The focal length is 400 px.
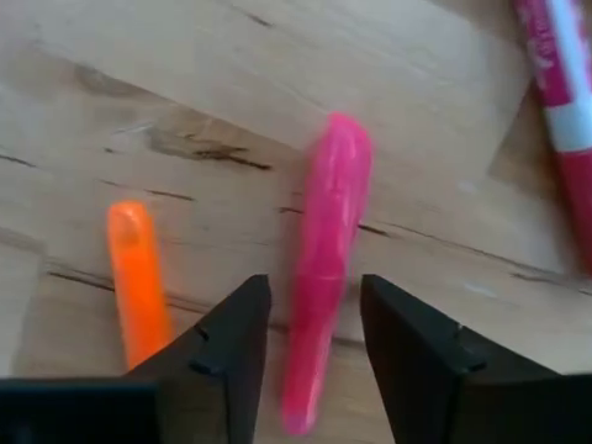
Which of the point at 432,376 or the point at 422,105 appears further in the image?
the point at 422,105

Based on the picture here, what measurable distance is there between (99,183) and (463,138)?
9.2 cm

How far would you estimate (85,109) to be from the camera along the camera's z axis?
89 millimetres

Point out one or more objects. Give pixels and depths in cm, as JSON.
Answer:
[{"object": "pink marker", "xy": [318, 258], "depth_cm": 10.0}, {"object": "red-and-white marker", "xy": [576, 141], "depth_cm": 10.2}, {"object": "orange marker", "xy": [136, 283], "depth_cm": 9.4}]

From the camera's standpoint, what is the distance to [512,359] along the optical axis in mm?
64

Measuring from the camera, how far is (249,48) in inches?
3.61

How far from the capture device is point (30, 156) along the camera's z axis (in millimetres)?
89

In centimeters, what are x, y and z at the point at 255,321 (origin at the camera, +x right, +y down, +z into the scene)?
(-0.8, 2.0, 8.2)

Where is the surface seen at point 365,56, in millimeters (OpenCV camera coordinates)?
(17, -40, 97)

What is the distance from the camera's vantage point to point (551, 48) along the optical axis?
96 millimetres

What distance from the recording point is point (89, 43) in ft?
0.28

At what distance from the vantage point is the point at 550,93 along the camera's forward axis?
0.10 metres

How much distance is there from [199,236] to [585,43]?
10.2 cm

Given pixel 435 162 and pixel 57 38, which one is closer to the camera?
pixel 57 38

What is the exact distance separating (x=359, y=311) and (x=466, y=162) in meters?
0.05

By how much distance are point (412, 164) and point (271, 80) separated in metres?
0.04

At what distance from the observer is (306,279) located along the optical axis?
0.334 feet

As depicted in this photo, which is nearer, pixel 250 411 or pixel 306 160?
pixel 250 411
